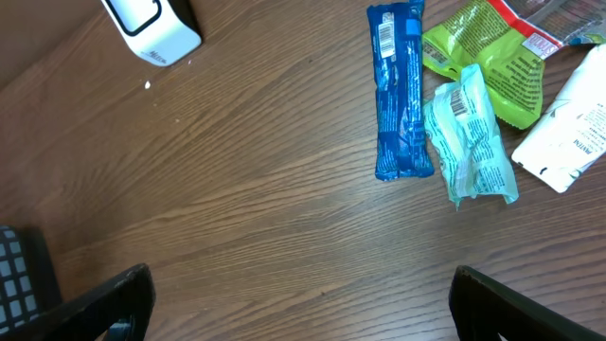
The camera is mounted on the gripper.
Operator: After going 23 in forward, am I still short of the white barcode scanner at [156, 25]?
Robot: No.
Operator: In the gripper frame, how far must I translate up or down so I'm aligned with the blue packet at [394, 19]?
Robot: Up 81 mm.
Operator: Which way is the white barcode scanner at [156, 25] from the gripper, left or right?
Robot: Left.
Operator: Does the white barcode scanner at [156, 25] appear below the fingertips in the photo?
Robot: No.
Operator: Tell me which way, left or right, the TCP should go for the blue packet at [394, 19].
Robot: Right.
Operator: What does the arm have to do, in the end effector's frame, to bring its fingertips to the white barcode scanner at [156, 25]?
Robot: Left 190 mm, up 77 mm, forward 367 mm.
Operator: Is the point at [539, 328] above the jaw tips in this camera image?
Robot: No.
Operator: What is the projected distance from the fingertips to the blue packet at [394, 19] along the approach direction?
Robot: 286 mm.
